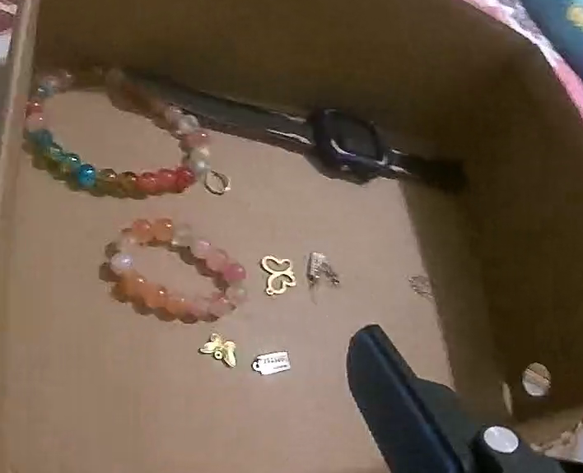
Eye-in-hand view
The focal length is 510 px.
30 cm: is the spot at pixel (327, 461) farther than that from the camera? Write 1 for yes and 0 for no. 0
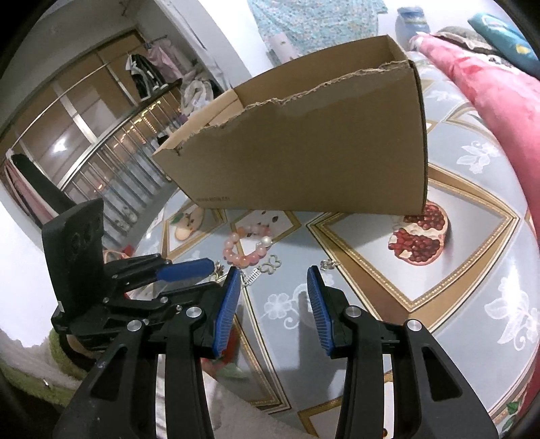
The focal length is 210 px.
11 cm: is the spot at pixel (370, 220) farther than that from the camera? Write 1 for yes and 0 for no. 1
